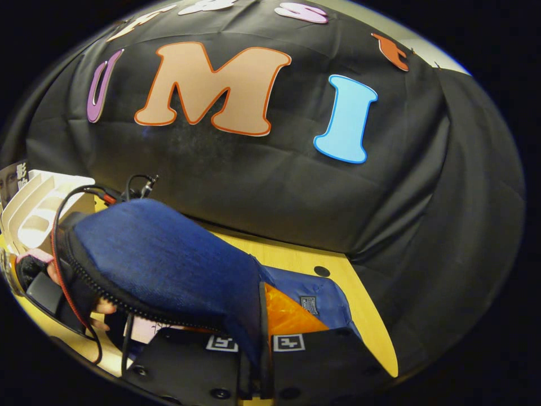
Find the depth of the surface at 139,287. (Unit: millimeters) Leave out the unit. 59
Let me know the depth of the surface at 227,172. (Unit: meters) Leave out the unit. 0.465
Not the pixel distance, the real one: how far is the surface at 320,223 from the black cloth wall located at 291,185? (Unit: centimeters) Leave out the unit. 16.7
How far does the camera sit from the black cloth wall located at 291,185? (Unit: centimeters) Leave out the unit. 49.1
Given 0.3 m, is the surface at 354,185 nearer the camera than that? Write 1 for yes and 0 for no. 0
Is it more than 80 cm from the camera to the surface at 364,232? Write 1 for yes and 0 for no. 0
